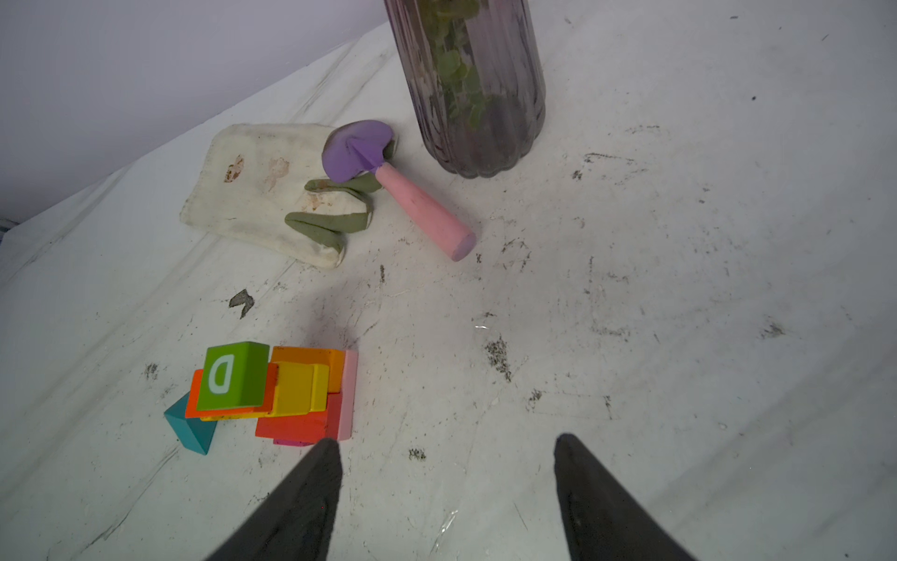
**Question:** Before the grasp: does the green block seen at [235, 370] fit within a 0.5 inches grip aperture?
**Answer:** no

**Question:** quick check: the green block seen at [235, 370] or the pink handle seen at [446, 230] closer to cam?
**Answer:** the green block

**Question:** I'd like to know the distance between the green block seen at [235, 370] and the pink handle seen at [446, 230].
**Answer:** 0.151 meters

